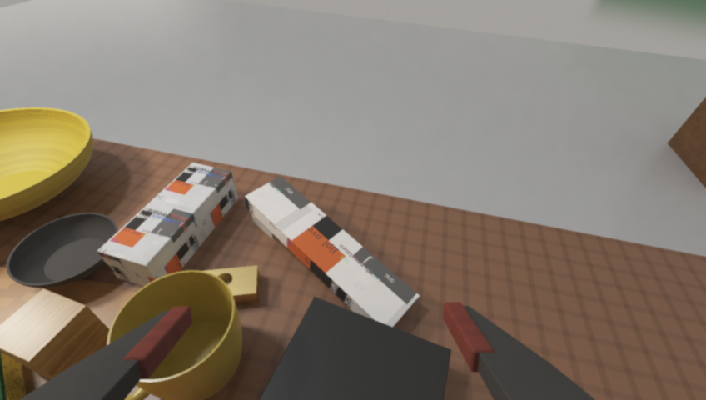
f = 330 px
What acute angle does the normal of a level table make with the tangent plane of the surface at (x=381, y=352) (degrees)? 90
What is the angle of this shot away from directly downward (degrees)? 47
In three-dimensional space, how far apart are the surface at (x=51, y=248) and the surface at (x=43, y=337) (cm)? 17.1
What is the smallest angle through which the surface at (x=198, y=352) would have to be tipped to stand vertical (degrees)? 90
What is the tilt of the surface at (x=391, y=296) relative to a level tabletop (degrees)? 8
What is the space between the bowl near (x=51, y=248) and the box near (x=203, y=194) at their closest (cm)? 0.6
